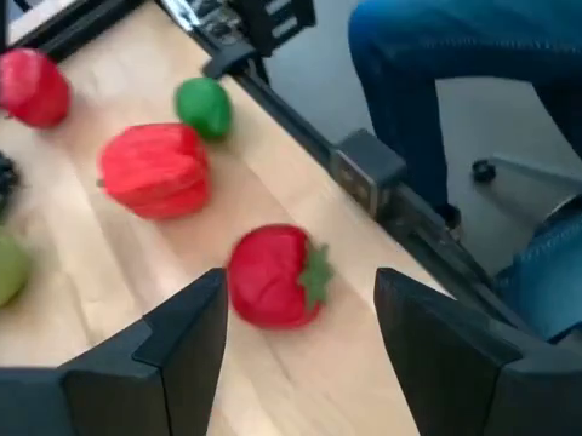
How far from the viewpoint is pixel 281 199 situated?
1.038ft

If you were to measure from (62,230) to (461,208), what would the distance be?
3.106 ft

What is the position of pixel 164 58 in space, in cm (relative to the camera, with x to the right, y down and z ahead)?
(-14.5, -18.2, 43.9)

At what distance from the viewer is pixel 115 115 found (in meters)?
0.412

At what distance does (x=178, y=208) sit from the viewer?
1.015ft

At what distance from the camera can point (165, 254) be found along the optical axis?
1.038ft

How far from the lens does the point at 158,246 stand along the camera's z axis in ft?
1.056

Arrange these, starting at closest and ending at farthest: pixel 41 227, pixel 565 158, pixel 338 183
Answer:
pixel 338 183
pixel 41 227
pixel 565 158

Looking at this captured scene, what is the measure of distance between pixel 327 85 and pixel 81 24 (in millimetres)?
970

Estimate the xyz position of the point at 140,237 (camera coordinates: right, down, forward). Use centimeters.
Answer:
(-13.1, 1.7, 33.0)

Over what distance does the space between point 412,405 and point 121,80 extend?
462 millimetres

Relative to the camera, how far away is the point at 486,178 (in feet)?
3.452

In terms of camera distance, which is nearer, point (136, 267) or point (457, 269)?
point (457, 269)

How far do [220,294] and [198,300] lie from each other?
0.011 metres

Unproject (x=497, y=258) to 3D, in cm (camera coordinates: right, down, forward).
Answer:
(49.0, 9.7, 96.5)

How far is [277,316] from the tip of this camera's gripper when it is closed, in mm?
122

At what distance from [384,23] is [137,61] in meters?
0.349

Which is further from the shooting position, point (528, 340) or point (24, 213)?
point (24, 213)

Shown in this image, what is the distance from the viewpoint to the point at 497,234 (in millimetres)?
992

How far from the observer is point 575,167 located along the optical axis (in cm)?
102.3

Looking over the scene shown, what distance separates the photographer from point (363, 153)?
256 mm

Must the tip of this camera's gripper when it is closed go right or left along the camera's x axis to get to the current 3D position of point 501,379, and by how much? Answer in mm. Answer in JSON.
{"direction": "right", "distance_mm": 28}

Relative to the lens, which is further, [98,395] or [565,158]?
[565,158]

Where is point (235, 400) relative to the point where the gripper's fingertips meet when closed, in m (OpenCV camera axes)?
(-0.039, 0.099, 0.143)

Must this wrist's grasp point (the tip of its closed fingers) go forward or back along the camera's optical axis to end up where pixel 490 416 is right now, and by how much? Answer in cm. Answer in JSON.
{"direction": "back", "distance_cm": 4.9}

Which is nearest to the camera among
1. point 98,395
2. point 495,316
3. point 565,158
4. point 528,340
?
point 98,395

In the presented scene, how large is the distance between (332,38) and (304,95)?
0.284 meters
